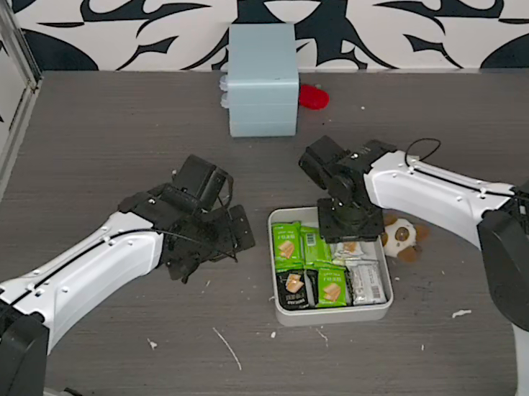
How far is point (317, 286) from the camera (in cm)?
88.5
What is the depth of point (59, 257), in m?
0.519
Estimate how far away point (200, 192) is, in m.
0.697
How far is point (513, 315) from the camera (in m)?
0.547
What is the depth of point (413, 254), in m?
0.917
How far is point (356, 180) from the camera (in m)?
0.686
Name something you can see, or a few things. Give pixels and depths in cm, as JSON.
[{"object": "white storage box", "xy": [278, 215], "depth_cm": 95.1}, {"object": "clear wrapped snack packet", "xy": [365, 277], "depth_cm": 89.0}, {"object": "black cookie packet", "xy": [298, 290], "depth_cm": 87.6}, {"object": "red small object", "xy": [316, 99], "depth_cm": 117.0}]
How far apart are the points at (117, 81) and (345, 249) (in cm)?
65.8
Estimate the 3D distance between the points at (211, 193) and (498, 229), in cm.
35.0
